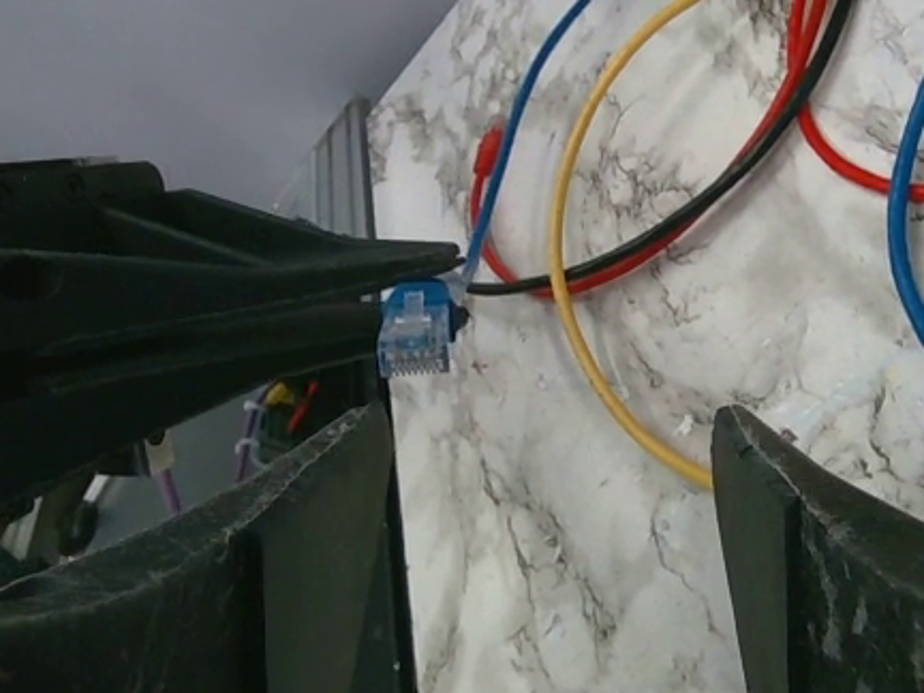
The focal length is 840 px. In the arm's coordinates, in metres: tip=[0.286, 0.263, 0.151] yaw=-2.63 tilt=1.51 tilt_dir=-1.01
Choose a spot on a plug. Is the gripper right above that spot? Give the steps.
Plug: pixel (413, 330)
Going straight down, the gripper lands at: (912, 593)
Offset right in the picture ~ -0.011 m
Offset up in the picture ~ 0.015 m
Picture right, in the arm's axes = (cos(yaw), sin(yaw)) = (cos(-2.63), sin(-2.63)) = (-0.872, -0.490)
Picture up, in the arm's axes = (-sin(yaw), cos(yaw)) = (0.490, -0.872)
Move = offset right * picture right + offset up * picture up = -0.011 * (-0.872, -0.490) + 0.015 * (0.490, -0.872) = (0.017, -0.008) m
New position = tip + move = (0.286, 0.263) + (0.017, -0.008) = (0.303, 0.255) m
Distance to move = sqrt(0.017**2 + (-0.008)**2) = 0.019 m
Lined up (within 0.02 m)? 0.019 < 0.02, so yes
